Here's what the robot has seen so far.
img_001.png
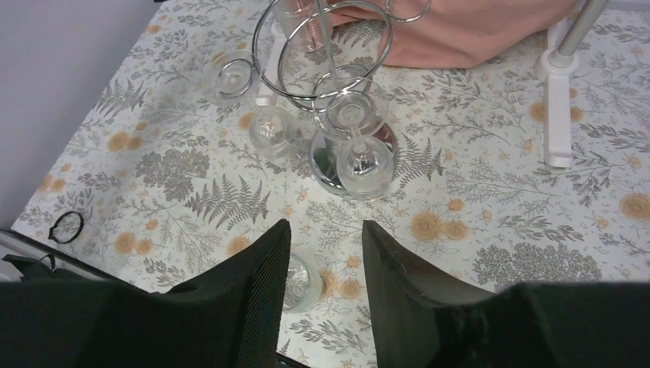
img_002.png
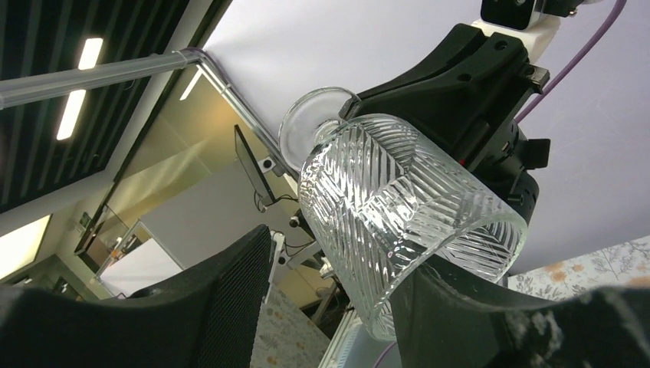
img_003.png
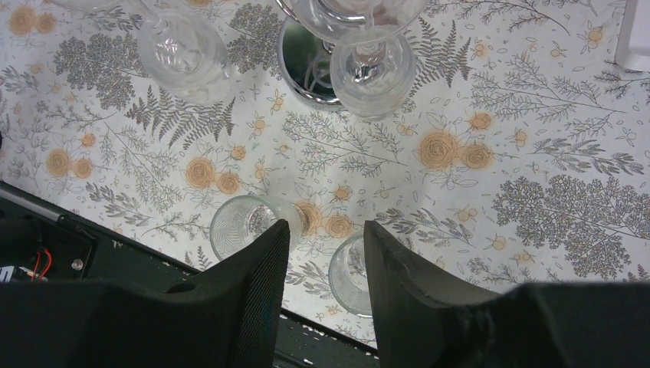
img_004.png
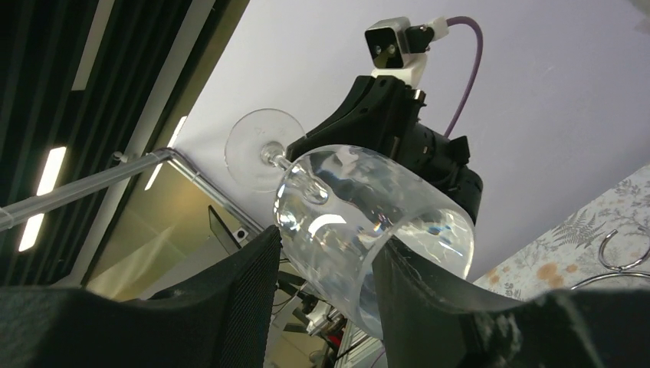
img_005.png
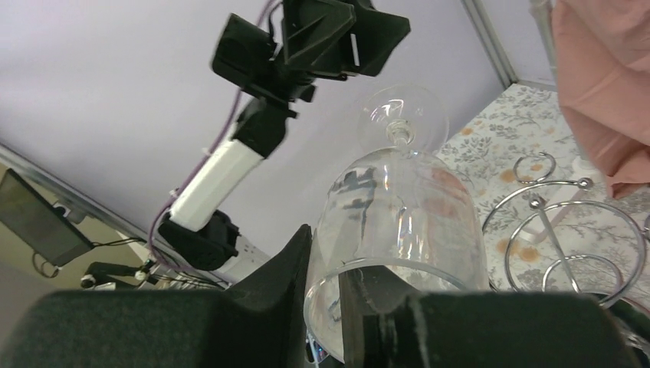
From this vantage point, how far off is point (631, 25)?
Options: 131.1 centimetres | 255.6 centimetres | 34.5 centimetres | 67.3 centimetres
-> 34.5 centimetres
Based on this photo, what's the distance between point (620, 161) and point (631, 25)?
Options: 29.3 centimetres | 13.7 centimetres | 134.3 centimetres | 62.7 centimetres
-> 29.3 centimetres
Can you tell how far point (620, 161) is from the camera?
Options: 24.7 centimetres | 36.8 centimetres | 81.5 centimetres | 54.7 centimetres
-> 54.7 centimetres
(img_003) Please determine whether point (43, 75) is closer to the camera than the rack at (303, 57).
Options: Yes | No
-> No
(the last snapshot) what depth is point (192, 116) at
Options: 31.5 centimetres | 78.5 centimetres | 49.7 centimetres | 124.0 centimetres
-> 78.5 centimetres
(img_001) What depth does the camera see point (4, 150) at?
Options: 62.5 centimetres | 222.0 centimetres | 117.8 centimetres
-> 62.5 centimetres
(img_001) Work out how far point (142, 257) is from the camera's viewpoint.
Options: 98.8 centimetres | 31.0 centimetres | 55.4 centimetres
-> 55.4 centimetres
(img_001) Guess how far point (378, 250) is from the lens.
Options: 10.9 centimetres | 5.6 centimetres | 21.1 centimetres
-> 10.9 centimetres
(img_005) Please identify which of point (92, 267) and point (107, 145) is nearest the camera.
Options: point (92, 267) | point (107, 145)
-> point (107, 145)
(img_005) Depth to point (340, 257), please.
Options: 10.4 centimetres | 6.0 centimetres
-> 10.4 centimetres
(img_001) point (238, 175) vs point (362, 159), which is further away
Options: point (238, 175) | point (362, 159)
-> point (238, 175)
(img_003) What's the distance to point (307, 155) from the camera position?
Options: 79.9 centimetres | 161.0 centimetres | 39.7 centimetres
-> 39.7 centimetres
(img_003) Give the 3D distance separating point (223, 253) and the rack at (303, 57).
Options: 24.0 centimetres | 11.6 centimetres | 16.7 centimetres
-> 24.0 centimetres
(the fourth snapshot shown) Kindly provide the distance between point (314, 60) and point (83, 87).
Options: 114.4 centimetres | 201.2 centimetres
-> 201.2 centimetres
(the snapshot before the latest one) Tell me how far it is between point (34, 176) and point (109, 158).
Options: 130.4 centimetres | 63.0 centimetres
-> 63.0 centimetres
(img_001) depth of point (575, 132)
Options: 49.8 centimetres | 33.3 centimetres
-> 49.8 centimetres
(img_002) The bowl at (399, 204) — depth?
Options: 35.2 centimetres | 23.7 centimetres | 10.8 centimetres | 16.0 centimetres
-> 10.8 centimetres
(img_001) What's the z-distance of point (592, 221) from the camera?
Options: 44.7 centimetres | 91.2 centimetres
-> 44.7 centimetres
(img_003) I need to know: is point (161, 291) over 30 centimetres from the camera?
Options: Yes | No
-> Yes
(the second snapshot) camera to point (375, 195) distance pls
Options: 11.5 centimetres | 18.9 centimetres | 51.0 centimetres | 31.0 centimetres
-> 11.5 centimetres
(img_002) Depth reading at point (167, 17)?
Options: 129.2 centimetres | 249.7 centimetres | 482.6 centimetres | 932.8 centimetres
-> 249.7 centimetres
